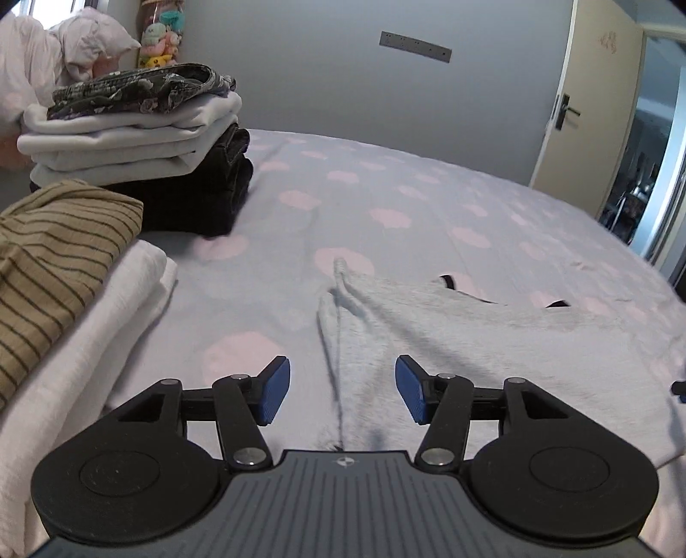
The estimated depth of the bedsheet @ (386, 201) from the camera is 0.558 metres.
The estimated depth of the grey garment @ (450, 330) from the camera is 0.301 metres.
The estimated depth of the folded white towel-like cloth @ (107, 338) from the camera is 0.160 metres.
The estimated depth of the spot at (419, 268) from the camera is 0.392 metres.
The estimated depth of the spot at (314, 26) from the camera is 1.358 metres.
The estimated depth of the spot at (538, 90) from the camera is 1.453 metres.
